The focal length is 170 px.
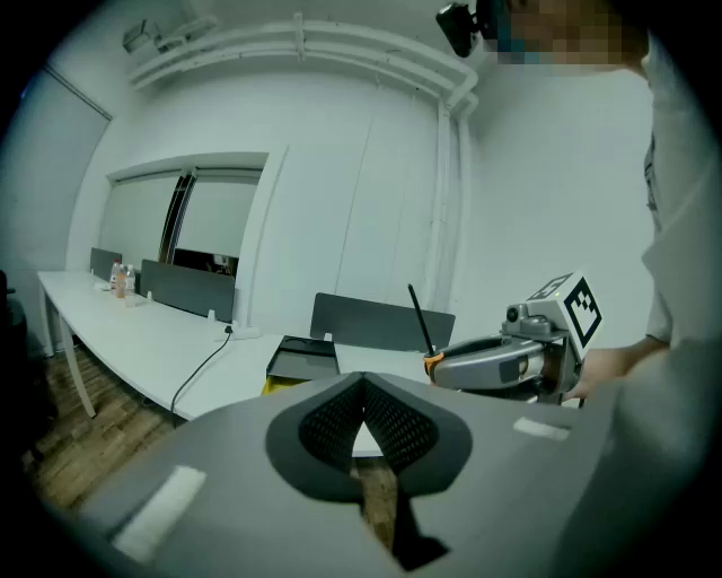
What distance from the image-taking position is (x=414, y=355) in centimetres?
88.4

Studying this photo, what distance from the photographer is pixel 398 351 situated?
0.897 meters

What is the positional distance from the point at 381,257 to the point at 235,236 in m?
0.986

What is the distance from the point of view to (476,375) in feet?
0.385

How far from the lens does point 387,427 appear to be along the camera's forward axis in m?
0.073

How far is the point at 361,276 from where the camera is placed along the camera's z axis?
95.9cm

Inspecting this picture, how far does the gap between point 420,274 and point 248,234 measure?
102.6cm

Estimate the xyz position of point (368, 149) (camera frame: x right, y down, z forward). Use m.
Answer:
(0.046, -0.906, 0.933)

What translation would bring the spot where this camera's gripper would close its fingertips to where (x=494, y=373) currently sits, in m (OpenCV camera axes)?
(0.101, 0.017, 0.000)

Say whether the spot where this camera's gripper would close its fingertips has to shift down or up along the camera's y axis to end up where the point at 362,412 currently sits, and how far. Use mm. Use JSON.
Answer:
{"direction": "down", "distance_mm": 28}

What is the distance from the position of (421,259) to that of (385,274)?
10.12 inches

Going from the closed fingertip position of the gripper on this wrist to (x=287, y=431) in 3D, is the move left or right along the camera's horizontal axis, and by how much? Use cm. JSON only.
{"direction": "left", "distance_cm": 3.2}

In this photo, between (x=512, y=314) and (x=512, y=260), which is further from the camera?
(x=512, y=260)

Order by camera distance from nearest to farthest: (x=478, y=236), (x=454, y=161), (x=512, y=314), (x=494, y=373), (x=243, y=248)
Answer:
(x=494, y=373)
(x=512, y=314)
(x=243, y=248)
(x=478, y=236)
(x=454, y=161)

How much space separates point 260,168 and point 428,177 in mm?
1175

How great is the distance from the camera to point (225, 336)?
596mm

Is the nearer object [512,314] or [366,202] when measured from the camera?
[512,314]

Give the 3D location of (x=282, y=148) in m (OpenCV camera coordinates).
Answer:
(-0.486, -0.864, 0.822)

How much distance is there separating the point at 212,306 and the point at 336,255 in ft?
2.419

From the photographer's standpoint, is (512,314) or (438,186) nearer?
(512,314)

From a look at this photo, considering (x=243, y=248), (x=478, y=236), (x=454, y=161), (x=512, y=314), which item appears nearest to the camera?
(x=512, y=314)

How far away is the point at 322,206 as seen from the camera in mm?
905

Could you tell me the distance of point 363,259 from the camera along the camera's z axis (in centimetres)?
95.7

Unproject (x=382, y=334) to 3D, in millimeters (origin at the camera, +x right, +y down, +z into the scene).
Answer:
(115, 247, 880)

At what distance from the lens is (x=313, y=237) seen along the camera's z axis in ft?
2.971

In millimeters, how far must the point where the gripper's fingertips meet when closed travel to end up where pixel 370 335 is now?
787

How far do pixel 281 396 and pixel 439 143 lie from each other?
1.551 m
